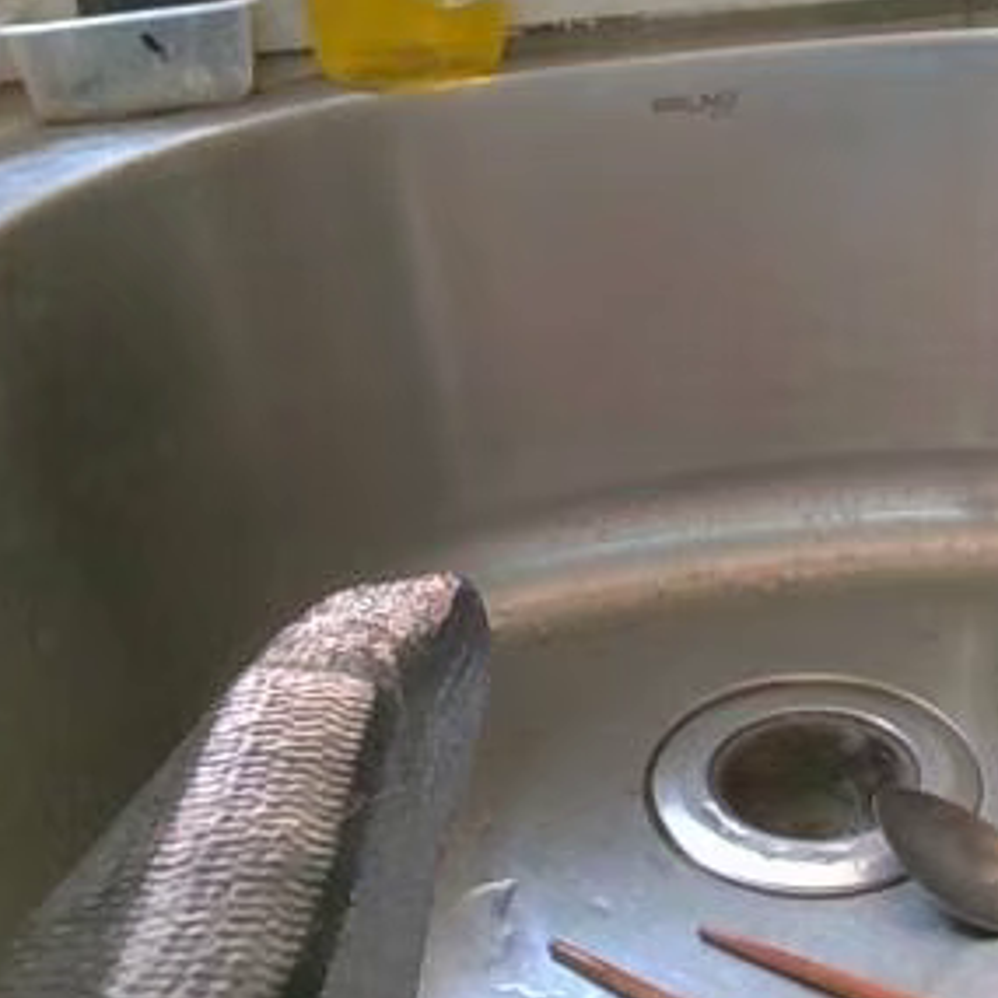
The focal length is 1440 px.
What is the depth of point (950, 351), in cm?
52.7
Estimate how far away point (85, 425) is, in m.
0.374
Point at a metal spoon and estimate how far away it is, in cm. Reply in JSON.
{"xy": [982, 873], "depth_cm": 39.4}
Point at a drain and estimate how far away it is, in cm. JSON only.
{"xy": [772, 768], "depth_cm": 46.0}
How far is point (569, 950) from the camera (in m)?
0.394
